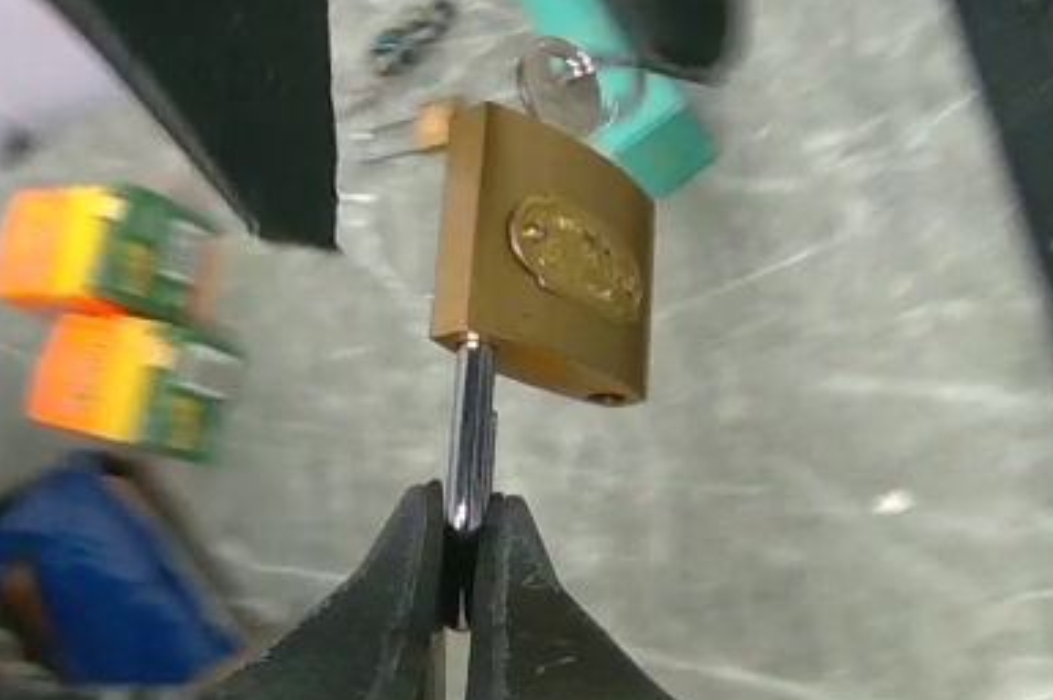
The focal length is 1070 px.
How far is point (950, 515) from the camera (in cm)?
40.7
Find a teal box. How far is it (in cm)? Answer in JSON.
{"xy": [660, 140], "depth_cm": 48.1}
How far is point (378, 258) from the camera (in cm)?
60.5
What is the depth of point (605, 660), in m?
0.088
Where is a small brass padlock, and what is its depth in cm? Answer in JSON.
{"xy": [551, 228], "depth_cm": 13.5}
